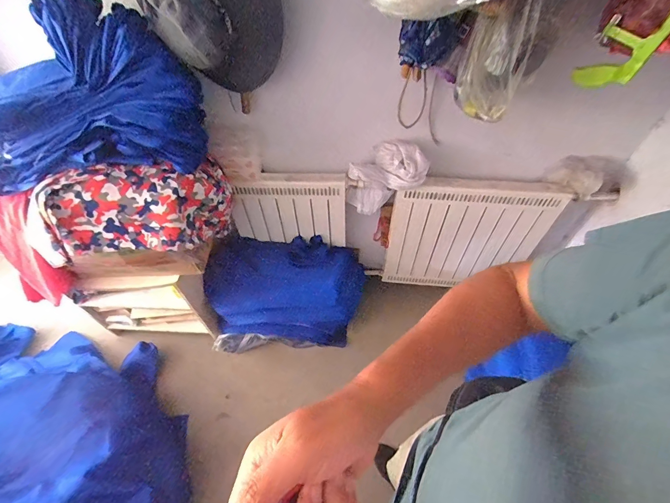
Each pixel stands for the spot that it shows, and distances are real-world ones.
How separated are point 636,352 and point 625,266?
2.51 inches

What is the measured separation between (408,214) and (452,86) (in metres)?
0.483

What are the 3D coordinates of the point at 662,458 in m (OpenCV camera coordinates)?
(0.193, 0.122, 0.201)

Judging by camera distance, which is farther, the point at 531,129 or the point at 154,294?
the point at 154,294

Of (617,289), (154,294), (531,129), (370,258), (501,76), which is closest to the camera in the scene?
(617,289)

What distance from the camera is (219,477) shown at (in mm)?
1233

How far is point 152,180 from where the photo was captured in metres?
0.898

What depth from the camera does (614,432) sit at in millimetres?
227

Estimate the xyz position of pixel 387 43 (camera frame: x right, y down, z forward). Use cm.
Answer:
(12.5, -49.4, 81.0)

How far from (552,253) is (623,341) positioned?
132.0 centimetres

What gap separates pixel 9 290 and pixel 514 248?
230.2 centimetres

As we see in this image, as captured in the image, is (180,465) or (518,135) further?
(180,465)

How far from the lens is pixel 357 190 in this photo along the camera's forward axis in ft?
3.944

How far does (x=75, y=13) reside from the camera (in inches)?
29.11

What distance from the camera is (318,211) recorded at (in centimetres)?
128.7

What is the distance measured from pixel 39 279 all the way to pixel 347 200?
1004mm

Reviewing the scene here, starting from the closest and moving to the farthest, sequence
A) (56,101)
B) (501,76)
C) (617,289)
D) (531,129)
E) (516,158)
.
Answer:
(617,289), (501,76), (56,101), (531,129), (516,158)

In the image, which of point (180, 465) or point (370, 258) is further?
point (370, 258)

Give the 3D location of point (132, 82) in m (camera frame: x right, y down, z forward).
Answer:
(-0.461, -0.383, 0.776)

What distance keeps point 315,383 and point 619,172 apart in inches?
52.68

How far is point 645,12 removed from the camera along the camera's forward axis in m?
0.682

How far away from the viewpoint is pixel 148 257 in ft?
3.324

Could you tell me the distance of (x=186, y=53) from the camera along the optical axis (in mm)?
799
